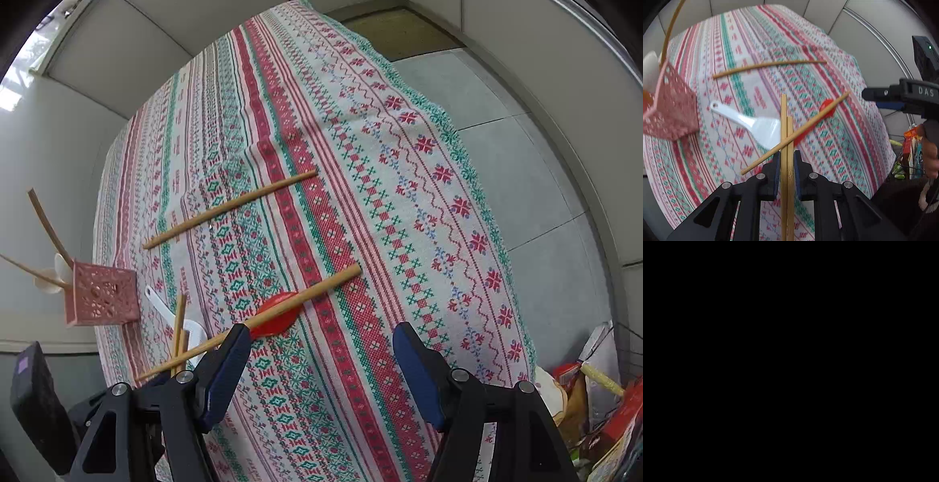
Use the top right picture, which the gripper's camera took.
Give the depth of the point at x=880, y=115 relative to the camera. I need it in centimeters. About 23 cm.
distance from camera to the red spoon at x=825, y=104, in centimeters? About 19 cm.
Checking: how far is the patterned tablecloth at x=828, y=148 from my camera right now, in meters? 0.18 m.
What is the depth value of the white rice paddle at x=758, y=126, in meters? About 0.16 m from the camera.
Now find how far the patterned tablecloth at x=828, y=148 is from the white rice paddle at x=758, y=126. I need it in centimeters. roughly 12 cm
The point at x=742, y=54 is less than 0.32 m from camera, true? yes
